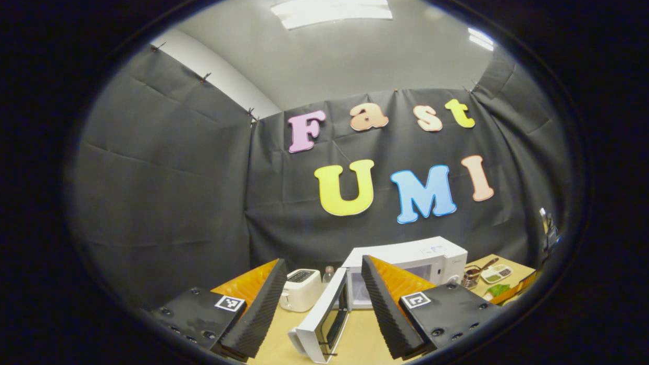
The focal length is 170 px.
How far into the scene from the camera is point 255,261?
2.984 ft

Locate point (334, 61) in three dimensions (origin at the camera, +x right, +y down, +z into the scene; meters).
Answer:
(0.149, -2.006, 1.809)

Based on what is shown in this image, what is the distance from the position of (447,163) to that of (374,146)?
1.605ft

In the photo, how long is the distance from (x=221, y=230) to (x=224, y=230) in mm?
21

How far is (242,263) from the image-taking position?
0.816m

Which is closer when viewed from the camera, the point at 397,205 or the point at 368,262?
the point at 368,262

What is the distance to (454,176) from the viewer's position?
778 mm

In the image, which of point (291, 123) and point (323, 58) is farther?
point (323, 58)

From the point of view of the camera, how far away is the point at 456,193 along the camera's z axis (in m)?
0.744

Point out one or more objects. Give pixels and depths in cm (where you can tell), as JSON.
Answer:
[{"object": "small white toaster", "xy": [300, 290], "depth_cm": 50.2}, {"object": "little tray", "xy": [495, 273]}]

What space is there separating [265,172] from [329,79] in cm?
214.7

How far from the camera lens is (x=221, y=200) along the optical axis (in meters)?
0.848

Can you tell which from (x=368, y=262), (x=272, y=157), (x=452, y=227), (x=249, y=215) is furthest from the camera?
(x=272, y=157)

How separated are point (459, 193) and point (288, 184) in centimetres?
106.5

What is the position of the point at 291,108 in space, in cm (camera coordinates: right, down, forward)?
(-63.8, -164.6, 290.2)

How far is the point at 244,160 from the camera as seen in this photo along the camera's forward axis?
3.683 ft

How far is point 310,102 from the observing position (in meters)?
2.721

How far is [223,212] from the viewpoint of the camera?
0.835 m
